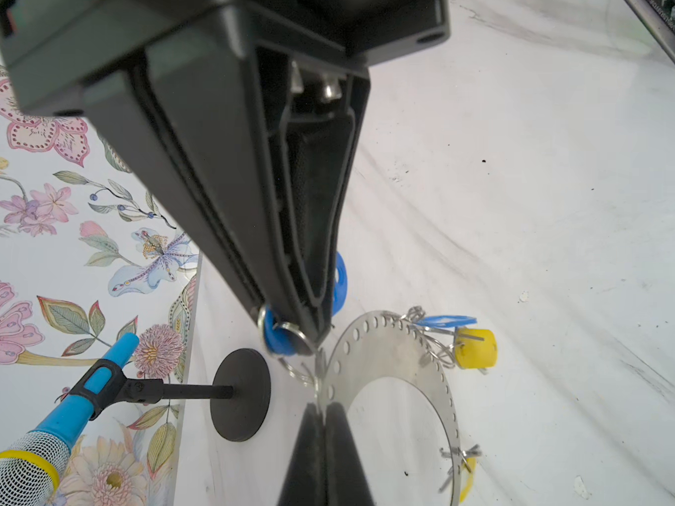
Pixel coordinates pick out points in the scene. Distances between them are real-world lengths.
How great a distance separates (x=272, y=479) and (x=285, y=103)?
0.465 metres

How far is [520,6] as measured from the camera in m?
0.416

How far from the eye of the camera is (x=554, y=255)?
32.0 centimetres

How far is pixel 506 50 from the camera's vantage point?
409 millimetres

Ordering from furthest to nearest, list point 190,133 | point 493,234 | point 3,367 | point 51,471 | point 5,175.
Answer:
1. point 5,175
2. point 3,367
3. point 493,234
4. point 51,471
5. point 190,133

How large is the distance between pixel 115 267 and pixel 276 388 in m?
0.367

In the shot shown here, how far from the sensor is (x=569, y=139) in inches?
13.41

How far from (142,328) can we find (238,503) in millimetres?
322

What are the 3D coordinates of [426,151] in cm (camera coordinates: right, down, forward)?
(11.5, -12.4, 43.2)

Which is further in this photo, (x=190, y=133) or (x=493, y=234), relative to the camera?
(x=493, y=234)

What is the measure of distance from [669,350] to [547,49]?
0.308 metres

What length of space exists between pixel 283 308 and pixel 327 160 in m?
0.045

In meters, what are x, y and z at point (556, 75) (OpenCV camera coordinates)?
(0.238, -0.182, 0.366)

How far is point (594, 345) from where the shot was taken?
286 mm

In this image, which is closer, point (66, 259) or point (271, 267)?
point (271, 267)

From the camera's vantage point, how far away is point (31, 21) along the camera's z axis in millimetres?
66

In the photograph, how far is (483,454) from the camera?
307 millimetres

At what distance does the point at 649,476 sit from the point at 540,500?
2.91 inches

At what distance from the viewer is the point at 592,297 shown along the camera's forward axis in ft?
0.968

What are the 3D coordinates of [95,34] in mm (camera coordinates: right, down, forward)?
(-46, -39, 60)

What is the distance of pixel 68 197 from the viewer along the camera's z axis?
544mm

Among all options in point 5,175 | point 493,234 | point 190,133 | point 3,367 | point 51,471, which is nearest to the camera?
point 190,133

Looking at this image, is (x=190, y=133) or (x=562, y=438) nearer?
(x=190, y=133)
